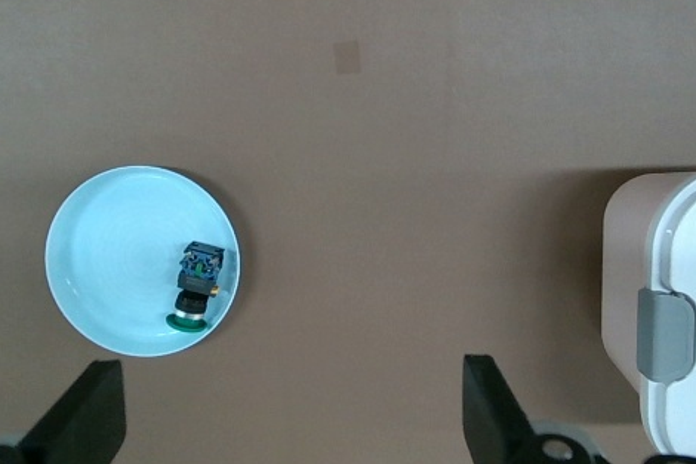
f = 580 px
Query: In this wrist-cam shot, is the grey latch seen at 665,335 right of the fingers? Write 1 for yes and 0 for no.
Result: 1
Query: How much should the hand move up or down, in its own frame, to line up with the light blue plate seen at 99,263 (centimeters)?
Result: down 8.1 cm
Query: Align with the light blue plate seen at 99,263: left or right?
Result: left
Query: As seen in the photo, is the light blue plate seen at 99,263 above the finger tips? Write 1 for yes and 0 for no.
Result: 1
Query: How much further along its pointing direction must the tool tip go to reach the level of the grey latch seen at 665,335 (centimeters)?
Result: approximately 22.7 cm
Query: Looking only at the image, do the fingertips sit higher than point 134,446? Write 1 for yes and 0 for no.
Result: 1
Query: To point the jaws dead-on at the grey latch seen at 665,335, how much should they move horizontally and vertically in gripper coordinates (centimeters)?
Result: right 24.2 cm; down 8.8 cm
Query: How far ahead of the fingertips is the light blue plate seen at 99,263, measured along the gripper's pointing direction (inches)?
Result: approximately 15.1 in
